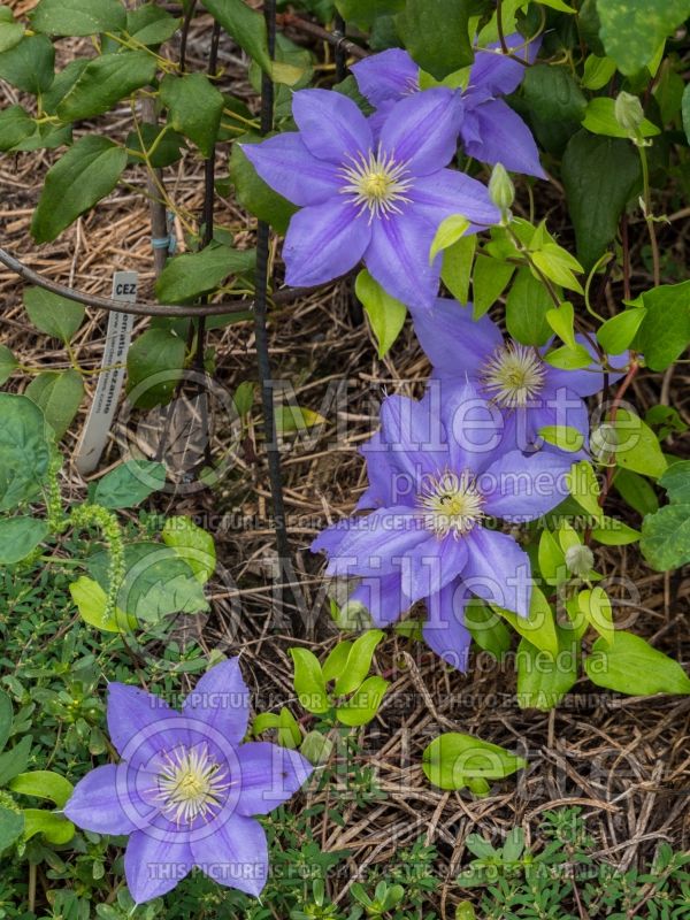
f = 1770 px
3D dist the white plant tag at pixel (107, 377) to the clematis bud at pixel (501, 190) (cm) = 36.1
the white plant tag distance from viewpoint (cm) = 110.4
the clematis petal at pixel (377, 542) distance from lens (cm) = 94.1
the flower stamen at pixel (191, 786) z distance from camera (cm) = 93.1
closer to viewer the clematis bud at pixel (501, 190) vs the surface at (660, 784) = clematis bud at pixel (501, 190)
Distance (the surface at (396, 784), the green leaf at pixel (598, 189)) (cm) = 35.8
